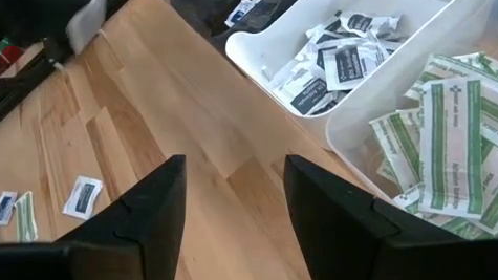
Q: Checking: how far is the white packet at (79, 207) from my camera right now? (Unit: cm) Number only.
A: 43.8
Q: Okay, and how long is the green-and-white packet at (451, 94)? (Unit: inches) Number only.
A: 3.4
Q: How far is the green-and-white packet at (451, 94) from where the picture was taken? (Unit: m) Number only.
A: 0.221
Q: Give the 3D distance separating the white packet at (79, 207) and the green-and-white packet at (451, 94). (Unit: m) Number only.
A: 0.415
